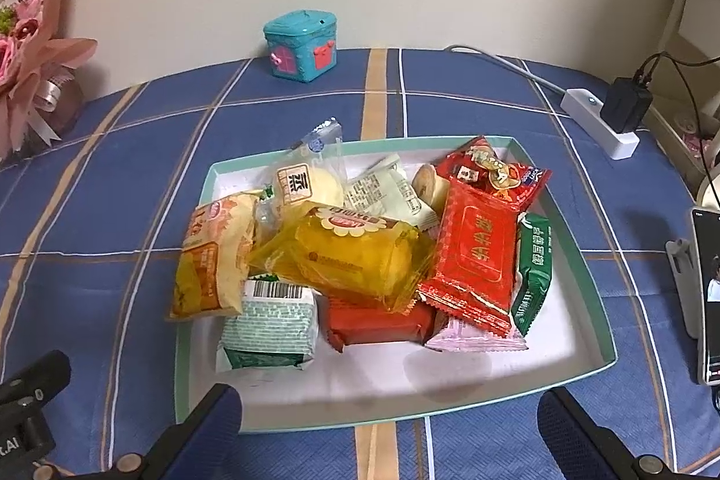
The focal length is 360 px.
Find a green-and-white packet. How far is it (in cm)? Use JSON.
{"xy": [269, 332], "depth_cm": 21.0}
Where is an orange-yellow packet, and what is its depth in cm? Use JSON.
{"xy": [211, 256], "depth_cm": 19.2}
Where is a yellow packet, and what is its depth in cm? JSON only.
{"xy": [351, 262], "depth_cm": 19.7}
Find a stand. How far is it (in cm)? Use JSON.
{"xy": [683, 291], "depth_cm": 26.1}
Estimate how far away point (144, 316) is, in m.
0.240
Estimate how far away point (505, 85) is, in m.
0.420
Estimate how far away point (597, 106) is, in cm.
36.7
